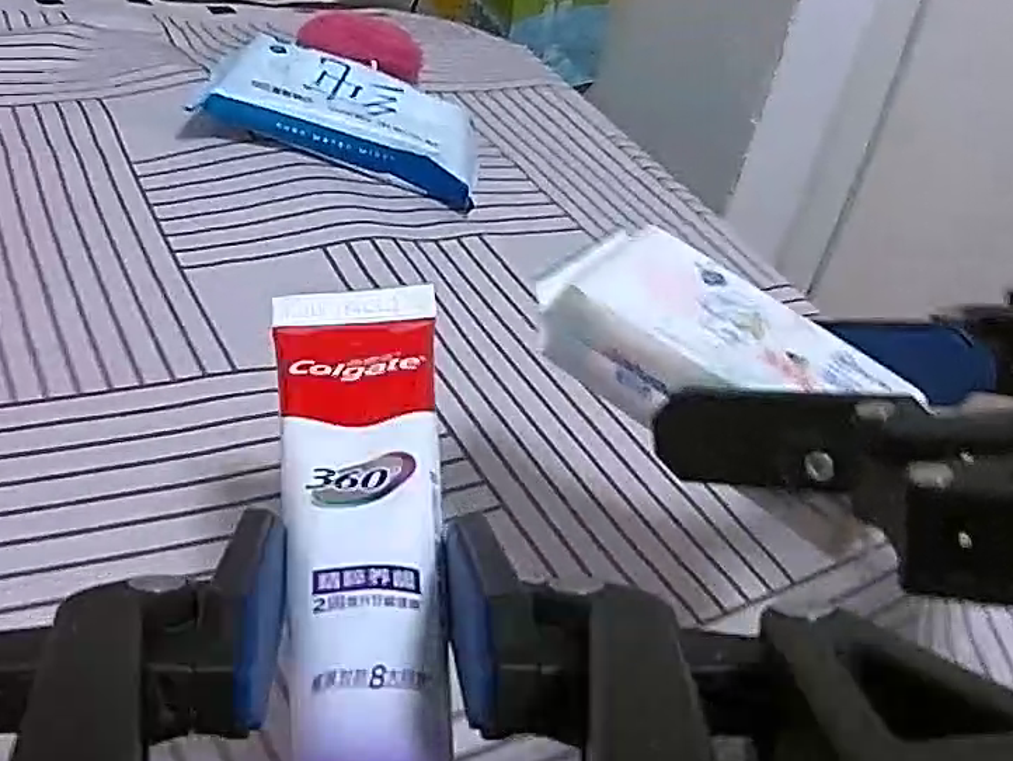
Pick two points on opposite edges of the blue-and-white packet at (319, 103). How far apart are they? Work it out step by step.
Physical span ≈ 11.8 cm
Edges: (218, 67), (475, 161)
Span in pixels = √((475 - 218)² + (161 - 67)²) = 274 px
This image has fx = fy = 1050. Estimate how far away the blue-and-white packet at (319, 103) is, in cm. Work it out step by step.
Distance = focal length × physical span / span in pixels = 1050 × 11.8 / 274 = 45.2 cm
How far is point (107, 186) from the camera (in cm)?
41.2
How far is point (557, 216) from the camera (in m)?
0.462
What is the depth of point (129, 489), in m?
0.282
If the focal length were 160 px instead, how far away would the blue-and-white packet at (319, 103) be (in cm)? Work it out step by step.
Distance = focal length × physical span / span in pixels = 160 × 11.8 / 274 = 6.9 cm
